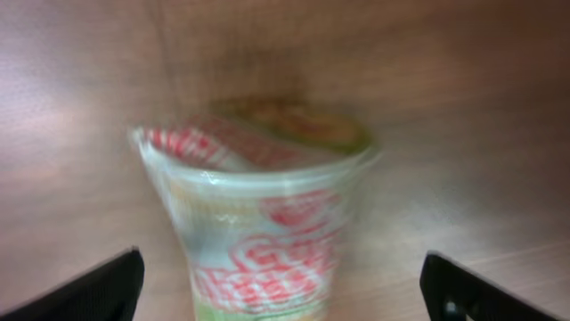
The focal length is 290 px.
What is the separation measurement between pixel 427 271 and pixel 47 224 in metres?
0.202

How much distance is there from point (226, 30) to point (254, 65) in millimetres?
23

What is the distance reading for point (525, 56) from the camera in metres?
0.174

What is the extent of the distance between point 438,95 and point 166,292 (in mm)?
213

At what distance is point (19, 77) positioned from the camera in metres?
0.149

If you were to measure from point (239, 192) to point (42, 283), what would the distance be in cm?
14.1

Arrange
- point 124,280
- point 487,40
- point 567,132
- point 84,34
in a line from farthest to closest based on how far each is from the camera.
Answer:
point 567,132 → point 487,40 → point 84,34 → point 124,280

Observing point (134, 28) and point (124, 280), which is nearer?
point (124, 280)

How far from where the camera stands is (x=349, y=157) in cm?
17.3

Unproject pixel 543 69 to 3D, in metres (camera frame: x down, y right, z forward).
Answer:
(-0.055, 0.161, 0.177)

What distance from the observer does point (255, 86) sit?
0.163m

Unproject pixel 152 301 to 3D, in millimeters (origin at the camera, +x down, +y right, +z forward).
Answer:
(95, -86, 191)

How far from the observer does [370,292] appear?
0.207 m

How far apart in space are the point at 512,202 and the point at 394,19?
0.495ft

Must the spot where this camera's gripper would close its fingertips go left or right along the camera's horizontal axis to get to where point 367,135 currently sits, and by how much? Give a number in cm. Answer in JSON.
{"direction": "right", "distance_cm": 5.2}

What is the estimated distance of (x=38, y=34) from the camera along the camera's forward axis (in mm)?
145

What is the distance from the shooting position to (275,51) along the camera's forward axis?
159 millimetres

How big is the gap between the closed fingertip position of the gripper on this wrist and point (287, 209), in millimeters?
76

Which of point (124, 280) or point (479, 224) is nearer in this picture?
point (124, 280)

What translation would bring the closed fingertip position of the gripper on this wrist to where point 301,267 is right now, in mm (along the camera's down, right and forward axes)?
(36, 13, 95)

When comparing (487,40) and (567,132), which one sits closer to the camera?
(487,40)

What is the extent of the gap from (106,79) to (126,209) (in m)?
0.076

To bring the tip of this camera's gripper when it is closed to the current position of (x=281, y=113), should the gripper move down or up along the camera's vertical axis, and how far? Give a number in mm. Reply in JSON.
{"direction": "up", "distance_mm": 61}

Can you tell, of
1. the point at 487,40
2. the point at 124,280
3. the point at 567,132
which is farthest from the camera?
the point at 567,132

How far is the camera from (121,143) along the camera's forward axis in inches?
6.42

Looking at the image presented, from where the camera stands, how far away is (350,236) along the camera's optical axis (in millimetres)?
193

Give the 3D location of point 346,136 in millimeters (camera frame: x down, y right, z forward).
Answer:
(-14, 38, 173)
